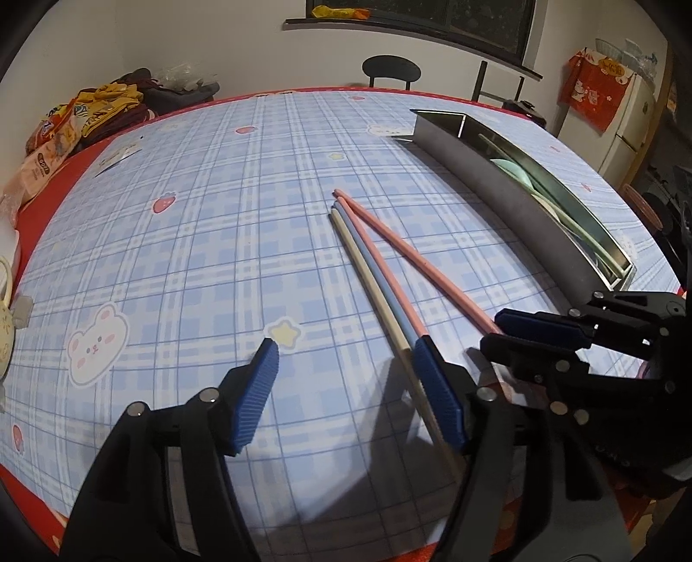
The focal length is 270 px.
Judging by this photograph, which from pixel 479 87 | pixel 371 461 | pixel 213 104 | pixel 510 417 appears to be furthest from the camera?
pixel 479 87

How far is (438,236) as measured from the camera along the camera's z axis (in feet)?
0.612

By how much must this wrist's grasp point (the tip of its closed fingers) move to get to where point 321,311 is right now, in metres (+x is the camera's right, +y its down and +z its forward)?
(-0.013, -0.016, 0.013)

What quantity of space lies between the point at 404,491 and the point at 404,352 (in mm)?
71

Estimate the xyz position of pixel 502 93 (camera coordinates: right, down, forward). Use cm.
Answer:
(96.4, -113.2, 113.1)

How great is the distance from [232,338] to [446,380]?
106mm

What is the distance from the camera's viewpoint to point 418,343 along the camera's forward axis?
0.373ft

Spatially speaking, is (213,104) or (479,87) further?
(479,87)

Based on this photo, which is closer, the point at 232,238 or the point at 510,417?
the point at 510,417

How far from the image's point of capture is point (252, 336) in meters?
0.132

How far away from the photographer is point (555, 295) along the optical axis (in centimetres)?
16.1

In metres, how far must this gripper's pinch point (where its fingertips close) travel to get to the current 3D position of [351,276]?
0.046

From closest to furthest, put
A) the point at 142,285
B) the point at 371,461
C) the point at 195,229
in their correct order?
1. the point at 371,461
2. the point at 142,285
3. the point at 195,229

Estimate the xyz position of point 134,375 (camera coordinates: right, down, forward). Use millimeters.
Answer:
(-120, 56, 108)

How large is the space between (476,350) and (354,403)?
0.074 meters

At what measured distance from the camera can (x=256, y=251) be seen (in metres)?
0.167

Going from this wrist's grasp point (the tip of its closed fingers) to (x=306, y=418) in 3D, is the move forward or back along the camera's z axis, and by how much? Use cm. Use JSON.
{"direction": "back", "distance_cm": 2.2}

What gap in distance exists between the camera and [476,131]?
27.7 cm

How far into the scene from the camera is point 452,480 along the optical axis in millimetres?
91

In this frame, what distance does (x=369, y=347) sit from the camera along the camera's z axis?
13.3cm

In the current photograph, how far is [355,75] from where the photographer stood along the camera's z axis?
991 mm

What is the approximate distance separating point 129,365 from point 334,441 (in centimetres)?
12.3

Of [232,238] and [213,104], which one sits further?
[213,104]

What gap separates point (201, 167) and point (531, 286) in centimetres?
32.1

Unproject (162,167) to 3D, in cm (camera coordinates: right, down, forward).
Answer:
(-21.4, -12.8, 23.8)

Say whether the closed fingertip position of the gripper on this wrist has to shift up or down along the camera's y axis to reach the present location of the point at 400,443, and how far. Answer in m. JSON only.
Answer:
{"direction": "down", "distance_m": 0.041}

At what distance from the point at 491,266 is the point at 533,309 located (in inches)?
1.77
